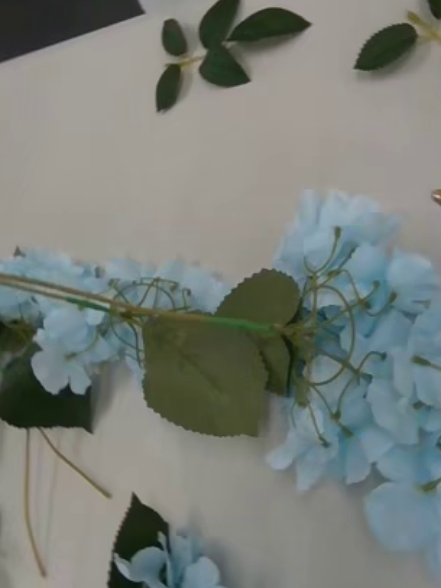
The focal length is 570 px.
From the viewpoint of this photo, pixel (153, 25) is 0.57 meters away.
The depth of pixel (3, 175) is 0.70 meters.
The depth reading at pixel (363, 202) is 0.34 meters.
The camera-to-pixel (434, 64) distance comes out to 0.39 meters.
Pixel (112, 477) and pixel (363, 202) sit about 0.33 meters from each other.
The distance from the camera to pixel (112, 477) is 0.50 meters.
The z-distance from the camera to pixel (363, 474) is 0.33 meters.
